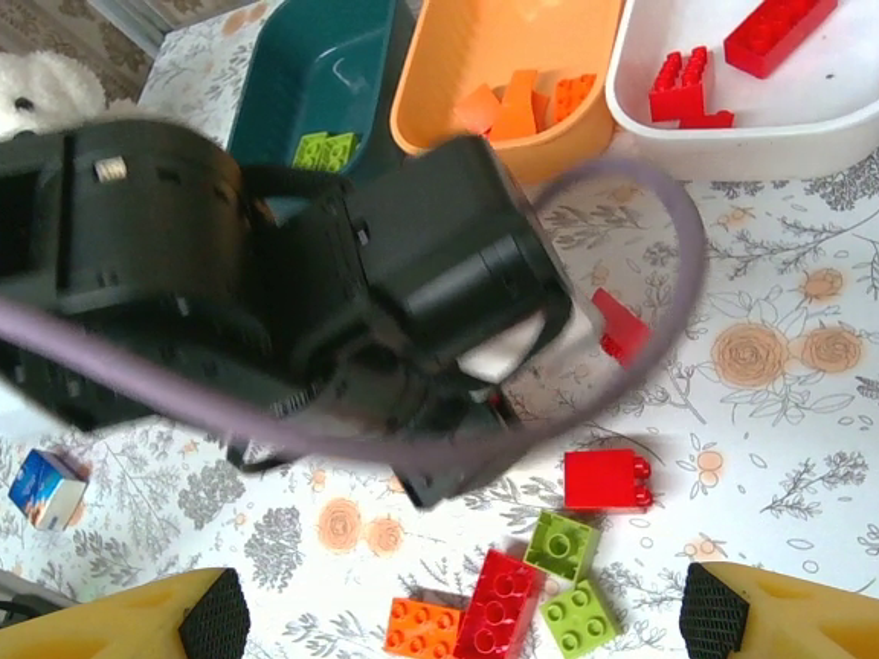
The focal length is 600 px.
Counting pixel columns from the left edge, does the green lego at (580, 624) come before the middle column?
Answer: no
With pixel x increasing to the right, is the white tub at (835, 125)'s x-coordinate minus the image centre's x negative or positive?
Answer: positive
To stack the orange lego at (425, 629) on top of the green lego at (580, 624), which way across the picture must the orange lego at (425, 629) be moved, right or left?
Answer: right
